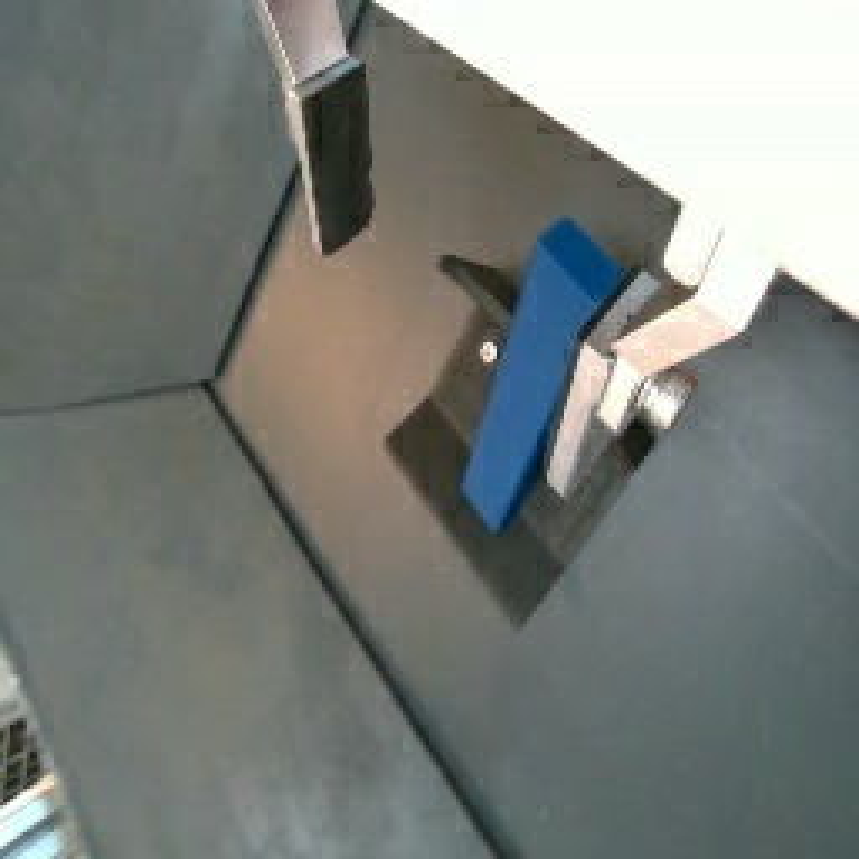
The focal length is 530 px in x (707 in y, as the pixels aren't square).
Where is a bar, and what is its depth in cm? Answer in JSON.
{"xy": [538, 374], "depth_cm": 23.0}
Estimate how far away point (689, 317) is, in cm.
8.9
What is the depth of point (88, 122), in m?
0.369
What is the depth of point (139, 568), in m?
0.414
